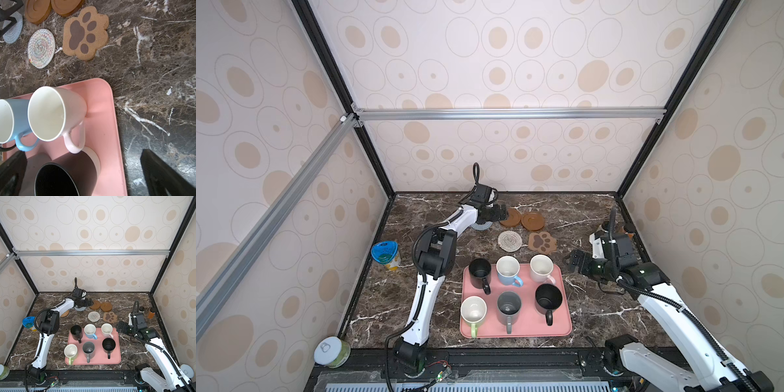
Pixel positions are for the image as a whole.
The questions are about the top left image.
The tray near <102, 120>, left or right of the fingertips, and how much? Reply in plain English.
Centering the tool tip on the tray near <102, 120> calls for a sideways translation of 1.6in to the right.

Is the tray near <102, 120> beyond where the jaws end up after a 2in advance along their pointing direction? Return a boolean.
True

